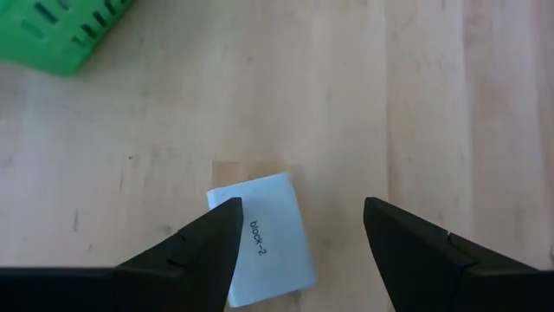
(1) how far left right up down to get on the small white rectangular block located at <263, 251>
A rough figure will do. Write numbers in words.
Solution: Sixteen millimetres to the left and fourteen millimetres down
